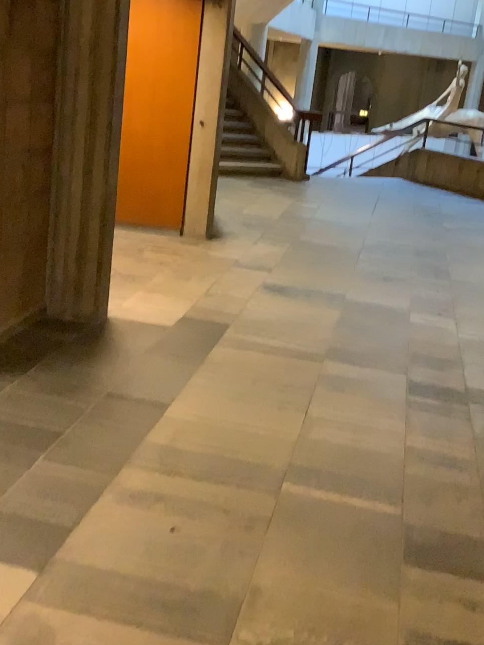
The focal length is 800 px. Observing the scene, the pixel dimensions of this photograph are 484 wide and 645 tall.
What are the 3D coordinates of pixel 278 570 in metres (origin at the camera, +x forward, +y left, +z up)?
(2.59, -0.12, -0.77)

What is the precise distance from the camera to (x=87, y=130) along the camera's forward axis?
13.8 feet

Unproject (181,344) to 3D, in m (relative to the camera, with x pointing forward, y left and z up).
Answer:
(4.36, 0.33, -0.12)

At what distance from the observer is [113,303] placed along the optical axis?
16.1 feet

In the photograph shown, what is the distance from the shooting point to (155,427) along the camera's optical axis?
3.42 meters

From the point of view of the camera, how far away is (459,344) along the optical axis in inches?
192

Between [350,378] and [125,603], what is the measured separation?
6.89 ft

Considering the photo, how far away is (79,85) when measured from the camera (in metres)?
4.10

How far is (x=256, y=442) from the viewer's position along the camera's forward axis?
341 cm

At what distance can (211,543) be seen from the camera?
268 cm

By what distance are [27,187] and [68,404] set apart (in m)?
1.32

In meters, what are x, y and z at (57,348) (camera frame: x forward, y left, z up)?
(4.11, 0.94, -0.13)

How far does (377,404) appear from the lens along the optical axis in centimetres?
391

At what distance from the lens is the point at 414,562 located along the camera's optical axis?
2.71 meters
